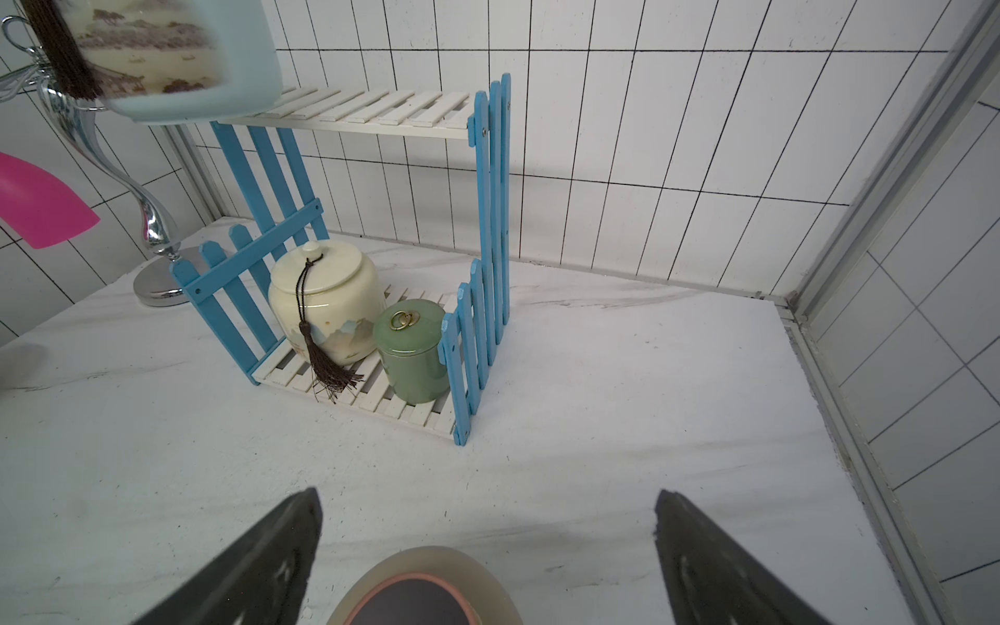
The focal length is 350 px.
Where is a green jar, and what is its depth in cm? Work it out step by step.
Position in the image: (408, 326)
Opposite edges: (407, 299), (414, 404)
Span in the image = sqrt((414 - 407)**2 + (404 - 299)**2) = 105 px
Physical span ~ 11.2 cm
Distance from the camera = focal length * physical span / span in the image = 350 * 11.2 / 105 = 37.3 cm
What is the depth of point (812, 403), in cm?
41.1
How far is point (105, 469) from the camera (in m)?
0.378
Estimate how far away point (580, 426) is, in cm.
39.9
